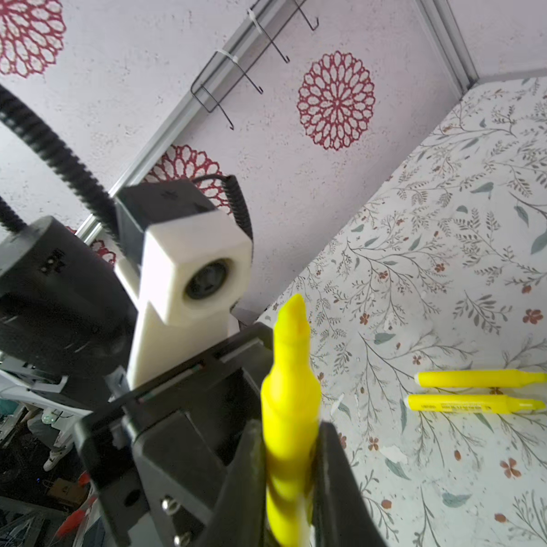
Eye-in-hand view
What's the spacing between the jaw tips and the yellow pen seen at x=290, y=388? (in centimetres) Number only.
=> 3.1
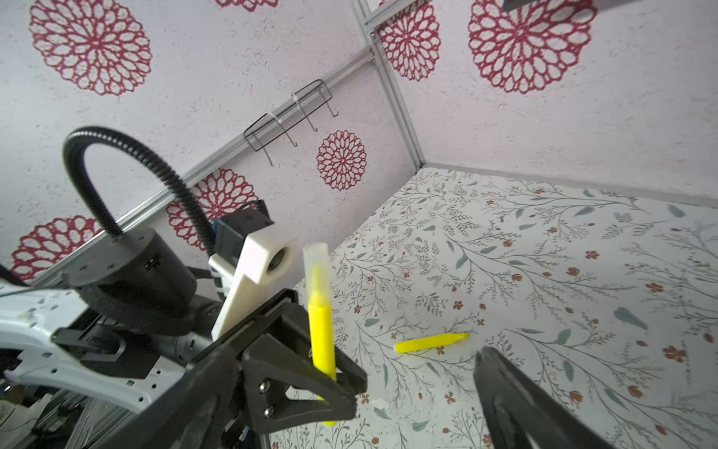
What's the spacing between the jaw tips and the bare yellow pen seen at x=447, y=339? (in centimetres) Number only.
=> 35.9
